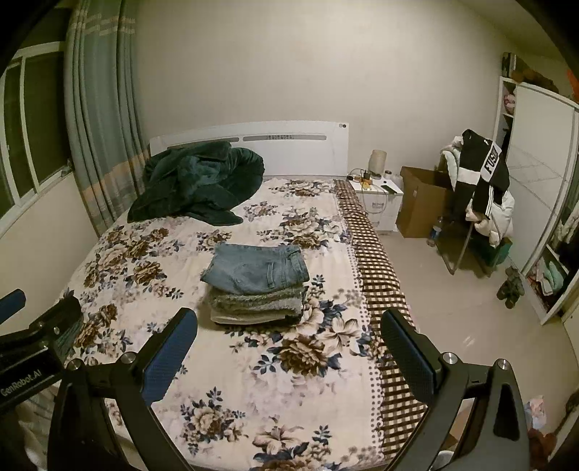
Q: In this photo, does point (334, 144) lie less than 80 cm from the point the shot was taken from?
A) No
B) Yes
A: A
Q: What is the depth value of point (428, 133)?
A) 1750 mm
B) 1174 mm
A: A
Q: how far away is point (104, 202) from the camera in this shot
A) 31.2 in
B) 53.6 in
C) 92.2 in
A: B
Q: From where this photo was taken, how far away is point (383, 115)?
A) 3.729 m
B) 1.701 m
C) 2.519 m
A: B
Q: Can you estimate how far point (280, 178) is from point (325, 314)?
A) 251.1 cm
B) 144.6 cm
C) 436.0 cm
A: B
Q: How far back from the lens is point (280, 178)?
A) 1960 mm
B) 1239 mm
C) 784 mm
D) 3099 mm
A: A
